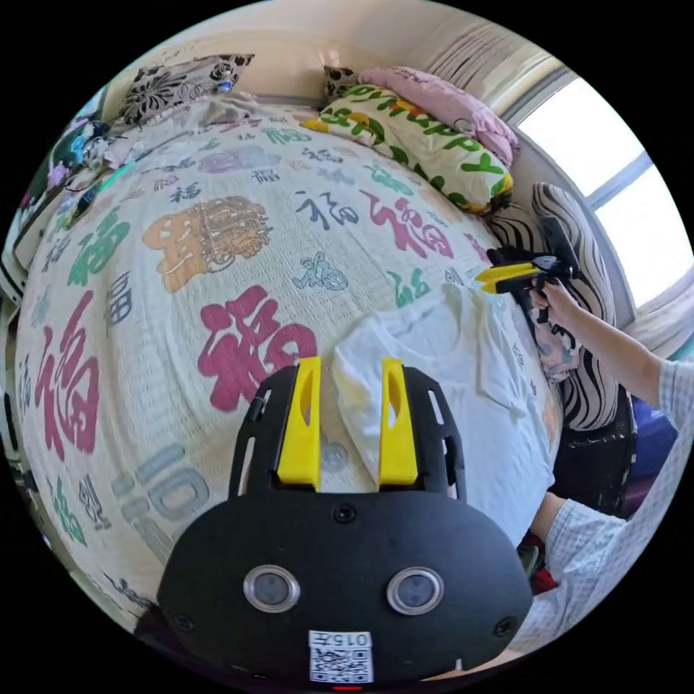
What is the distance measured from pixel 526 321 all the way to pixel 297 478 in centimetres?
73.9

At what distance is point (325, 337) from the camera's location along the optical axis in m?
0.223

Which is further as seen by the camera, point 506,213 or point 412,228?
point 506,213

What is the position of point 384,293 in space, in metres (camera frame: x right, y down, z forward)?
(0.045, -0.083, 0.271)

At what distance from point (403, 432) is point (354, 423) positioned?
0.138 m

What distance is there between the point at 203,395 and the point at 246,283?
0.428 feet

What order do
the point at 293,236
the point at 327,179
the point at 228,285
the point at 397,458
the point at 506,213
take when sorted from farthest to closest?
the point at 506,213 → the point at 327,179 → the point at 293,236 → the point at 228,285 → the point at 397,458

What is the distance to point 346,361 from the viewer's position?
213 mm

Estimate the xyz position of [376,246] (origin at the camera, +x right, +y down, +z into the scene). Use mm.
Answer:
(39, -172, 299)

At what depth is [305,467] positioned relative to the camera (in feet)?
0.206

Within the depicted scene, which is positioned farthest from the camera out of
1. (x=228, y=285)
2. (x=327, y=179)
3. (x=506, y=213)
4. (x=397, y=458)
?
(x=506, y=213)

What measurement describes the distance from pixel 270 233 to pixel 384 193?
1.051ft

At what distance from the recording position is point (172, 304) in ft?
0.545

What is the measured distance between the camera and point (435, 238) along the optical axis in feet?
1.274

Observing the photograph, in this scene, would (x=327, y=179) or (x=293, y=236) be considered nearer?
(x=293, y=236)

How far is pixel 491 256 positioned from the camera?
516 mm

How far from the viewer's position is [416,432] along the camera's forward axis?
7.5cm

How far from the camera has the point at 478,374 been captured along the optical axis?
297mm

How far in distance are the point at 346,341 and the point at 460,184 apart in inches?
30.05

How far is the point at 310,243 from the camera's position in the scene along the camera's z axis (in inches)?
10.11

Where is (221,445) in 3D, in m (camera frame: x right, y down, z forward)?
(-0.117, 0.082, 0.150)

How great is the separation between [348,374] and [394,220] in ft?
1.102

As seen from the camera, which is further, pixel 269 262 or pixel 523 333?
pixel 523 333
